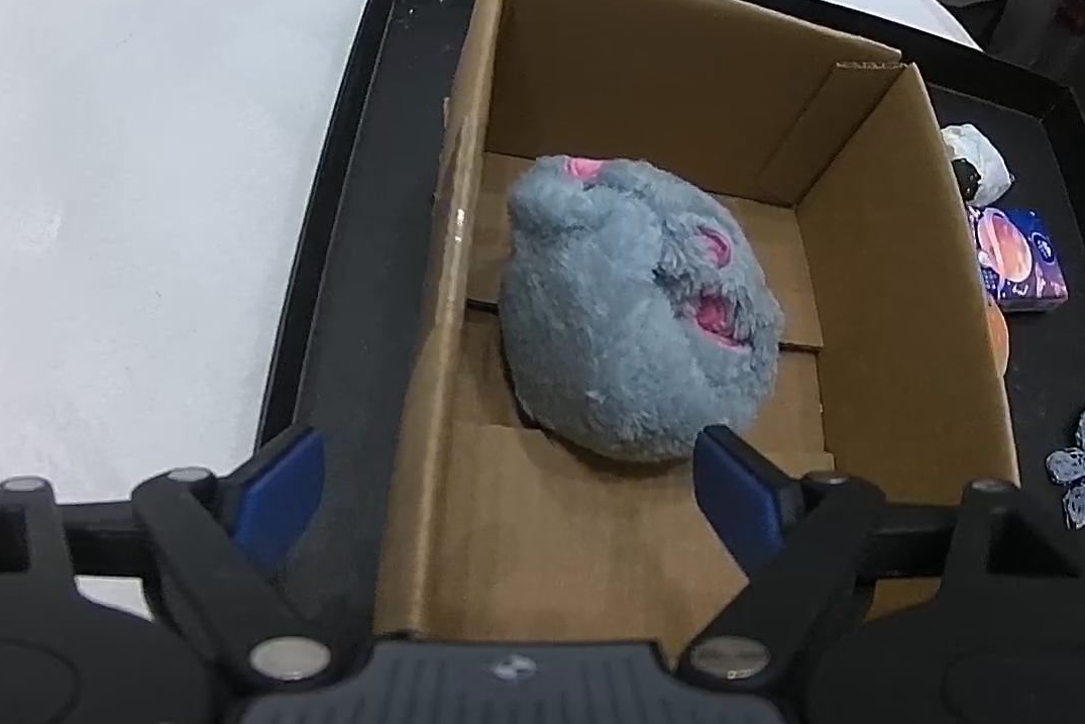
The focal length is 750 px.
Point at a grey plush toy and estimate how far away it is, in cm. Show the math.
Position in the image: (640, 312)
Opposite edges: (628, 461), (653, 167)
Apparent span = sqrt((653 - 628)^2 + (461 - 167)^2) = 295 px
Actual span: about 8.0 cm
Distance = focal length * actual span / apparent span = 750 * 8.0 / 295 = 20.3 cm
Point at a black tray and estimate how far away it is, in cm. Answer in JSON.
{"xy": [348, 331], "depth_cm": 24.7}
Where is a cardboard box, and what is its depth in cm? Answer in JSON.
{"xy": [511, 536], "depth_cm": 20.6}
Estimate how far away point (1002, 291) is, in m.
0.28
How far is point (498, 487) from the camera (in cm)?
21.4
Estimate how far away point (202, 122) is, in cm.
29.2
